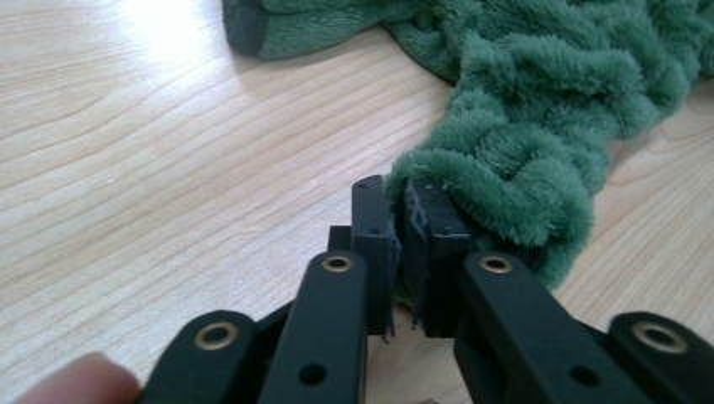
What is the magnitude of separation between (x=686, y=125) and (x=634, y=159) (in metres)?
0.042

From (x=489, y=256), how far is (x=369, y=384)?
0.049 m

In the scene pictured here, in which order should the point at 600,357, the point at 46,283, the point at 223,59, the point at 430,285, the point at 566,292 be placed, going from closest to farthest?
the point at 600,357 → the point at 430,285 → the point at 46,283 → the point at 566,292 → the point at 223,59

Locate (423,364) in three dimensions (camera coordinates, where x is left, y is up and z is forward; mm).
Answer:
(-18, -44, 99)

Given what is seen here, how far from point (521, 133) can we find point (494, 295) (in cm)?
5.7

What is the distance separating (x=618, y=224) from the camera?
0.132 m

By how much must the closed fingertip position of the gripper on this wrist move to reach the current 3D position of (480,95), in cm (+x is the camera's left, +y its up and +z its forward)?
(-3.2, 4.4, 0.9)

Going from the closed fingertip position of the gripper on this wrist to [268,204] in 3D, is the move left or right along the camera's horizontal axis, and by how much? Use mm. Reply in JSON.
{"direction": "left", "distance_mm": 38}

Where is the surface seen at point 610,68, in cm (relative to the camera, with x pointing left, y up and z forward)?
(-8.4, 4.5, 12.0)

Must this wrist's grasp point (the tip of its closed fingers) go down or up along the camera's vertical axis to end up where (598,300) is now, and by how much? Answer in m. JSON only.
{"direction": "down", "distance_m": 0.024}

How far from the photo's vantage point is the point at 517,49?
12.6 centimetres

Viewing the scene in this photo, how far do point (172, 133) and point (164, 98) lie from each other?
1.7cm

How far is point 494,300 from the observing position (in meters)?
0.061

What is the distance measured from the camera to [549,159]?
9.5 centimetres

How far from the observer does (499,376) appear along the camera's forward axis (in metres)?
0.063

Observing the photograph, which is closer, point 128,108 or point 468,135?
point 468,135

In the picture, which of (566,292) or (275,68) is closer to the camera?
(566,292)

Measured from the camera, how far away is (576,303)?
114 mm

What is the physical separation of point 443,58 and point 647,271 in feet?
0.356

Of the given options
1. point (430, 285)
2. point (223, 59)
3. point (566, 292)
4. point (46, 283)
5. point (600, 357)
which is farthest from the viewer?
point (223, 59)

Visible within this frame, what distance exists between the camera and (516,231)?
8.6 centimetres

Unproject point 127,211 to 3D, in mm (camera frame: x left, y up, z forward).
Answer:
(69, -3, 108)

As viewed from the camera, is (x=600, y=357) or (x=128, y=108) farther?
(x=128, y=108)

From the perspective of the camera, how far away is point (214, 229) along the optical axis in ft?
0.359

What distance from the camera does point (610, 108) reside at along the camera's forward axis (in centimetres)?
12.6

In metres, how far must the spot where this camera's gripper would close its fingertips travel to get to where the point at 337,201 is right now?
0.019

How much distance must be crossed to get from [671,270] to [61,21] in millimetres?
243
